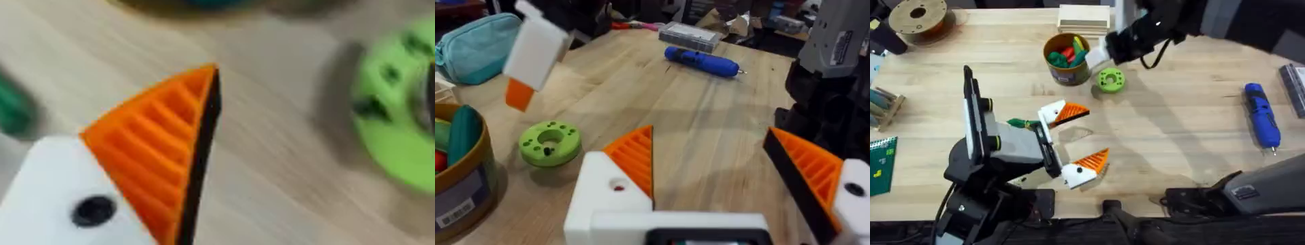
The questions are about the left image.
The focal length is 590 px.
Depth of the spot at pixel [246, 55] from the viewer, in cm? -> around 33.1 centimeters
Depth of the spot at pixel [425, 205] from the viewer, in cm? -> around 30.3 centimeters
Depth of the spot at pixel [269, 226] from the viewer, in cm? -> around 34.3 centimeters
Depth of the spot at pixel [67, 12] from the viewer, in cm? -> around 37.8 centimeters
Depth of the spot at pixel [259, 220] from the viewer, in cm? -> around 34.5 centimeters
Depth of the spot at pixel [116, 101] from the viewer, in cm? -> around 37.3 centimeters
